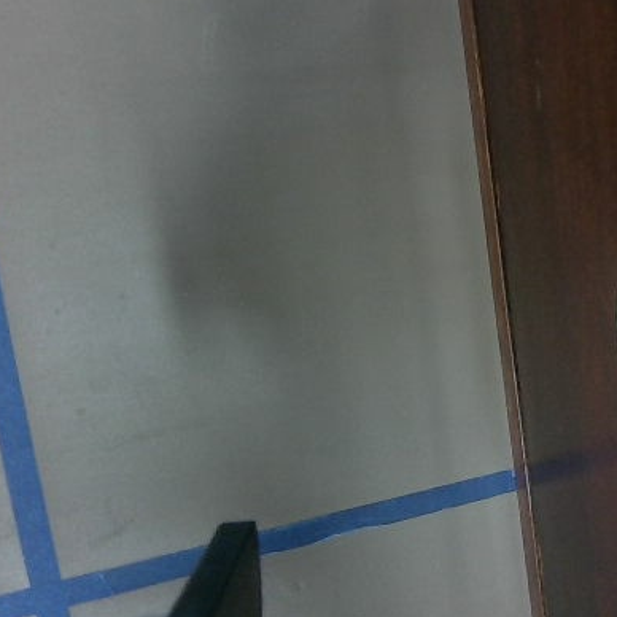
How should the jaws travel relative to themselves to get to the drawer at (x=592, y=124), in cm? right 3, up 9, forward 6
